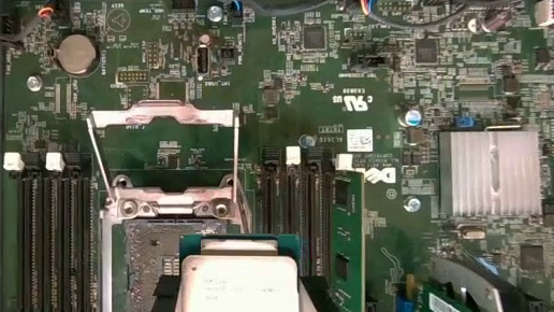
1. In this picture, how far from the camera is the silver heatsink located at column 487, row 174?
~21cm.
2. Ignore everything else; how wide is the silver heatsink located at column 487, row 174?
~5cm.
